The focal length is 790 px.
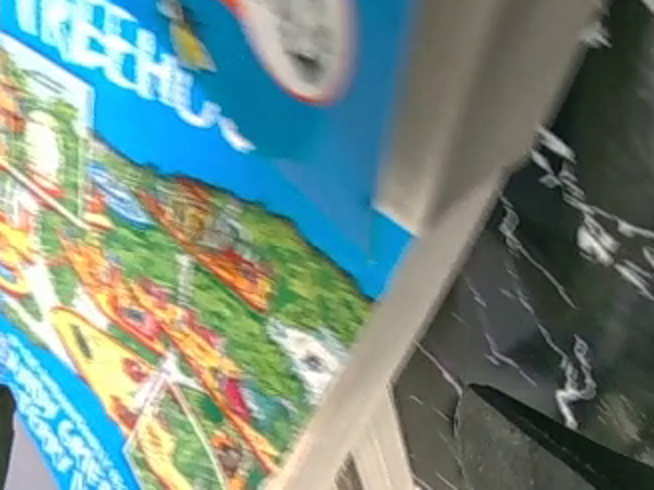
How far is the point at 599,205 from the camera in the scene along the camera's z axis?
140 mm

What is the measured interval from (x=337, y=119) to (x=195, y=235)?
0.079 m

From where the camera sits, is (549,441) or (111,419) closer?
(549,441)

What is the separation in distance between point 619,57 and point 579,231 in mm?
38

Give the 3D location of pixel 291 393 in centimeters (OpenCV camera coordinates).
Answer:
(-0.7, 2.9, 15.0)

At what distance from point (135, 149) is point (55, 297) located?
0.222ft

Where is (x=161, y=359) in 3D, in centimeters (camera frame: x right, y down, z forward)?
(-4.0, 2.7, 18.2)

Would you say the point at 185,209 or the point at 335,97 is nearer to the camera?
the point at 335,97

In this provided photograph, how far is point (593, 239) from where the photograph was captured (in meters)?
0.146

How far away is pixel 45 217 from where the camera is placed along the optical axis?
8.07 inches

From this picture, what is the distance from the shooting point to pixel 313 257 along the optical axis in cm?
14.0

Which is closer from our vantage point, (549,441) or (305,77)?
(305,77)

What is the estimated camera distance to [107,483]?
0.700ft

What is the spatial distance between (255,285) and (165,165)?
0.032m

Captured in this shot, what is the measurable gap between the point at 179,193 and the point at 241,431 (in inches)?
2.04

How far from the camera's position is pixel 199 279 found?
0.541ft

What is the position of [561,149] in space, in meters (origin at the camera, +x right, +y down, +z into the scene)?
(0.039, -0.016, 0.139)

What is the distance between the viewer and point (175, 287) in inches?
6.77

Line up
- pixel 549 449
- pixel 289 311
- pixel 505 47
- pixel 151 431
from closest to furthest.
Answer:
pixel 505 47 < pixel 549 449 < pixel 289 311 < pixel 151 431

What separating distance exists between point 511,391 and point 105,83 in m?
0.123

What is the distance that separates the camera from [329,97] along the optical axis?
0.289 ft

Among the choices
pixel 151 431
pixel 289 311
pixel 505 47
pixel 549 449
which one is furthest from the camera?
pixel 151 431

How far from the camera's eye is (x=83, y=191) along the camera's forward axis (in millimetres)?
187
